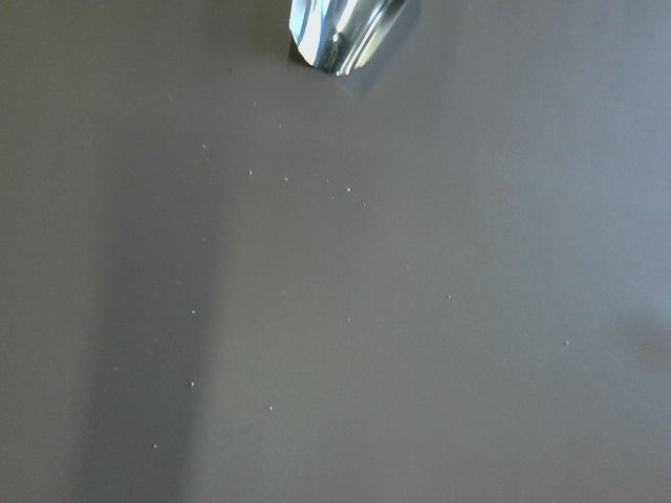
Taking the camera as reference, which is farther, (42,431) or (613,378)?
(613,378)

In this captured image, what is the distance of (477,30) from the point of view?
0.457 m

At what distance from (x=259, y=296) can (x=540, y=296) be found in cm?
25.6

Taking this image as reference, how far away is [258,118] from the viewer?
43.5 cm

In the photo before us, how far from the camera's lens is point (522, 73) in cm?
45.9

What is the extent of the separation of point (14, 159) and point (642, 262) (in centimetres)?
57.2

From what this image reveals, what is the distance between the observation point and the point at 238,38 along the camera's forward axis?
0.438m

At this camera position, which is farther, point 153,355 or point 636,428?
point 636,428

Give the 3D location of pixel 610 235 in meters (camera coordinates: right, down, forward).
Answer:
(0.257, -0.014, 0.454)

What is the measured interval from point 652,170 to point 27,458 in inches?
24.16

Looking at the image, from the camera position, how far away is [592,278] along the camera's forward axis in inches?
17.71

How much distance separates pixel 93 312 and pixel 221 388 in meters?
0.126

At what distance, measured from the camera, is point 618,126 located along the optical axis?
0.462 m

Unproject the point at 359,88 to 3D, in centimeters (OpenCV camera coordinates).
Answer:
(2.0, -14.7, 44.2)

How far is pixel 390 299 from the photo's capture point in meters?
0.434

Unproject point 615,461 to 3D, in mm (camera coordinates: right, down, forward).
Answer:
(254, 193, 440)

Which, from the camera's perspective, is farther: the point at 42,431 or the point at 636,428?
the point at 636,428

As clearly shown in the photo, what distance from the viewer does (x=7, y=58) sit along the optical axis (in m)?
0.421

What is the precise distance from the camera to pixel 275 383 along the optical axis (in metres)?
0.421

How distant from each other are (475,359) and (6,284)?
41.0cm

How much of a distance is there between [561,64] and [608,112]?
0.212 feet
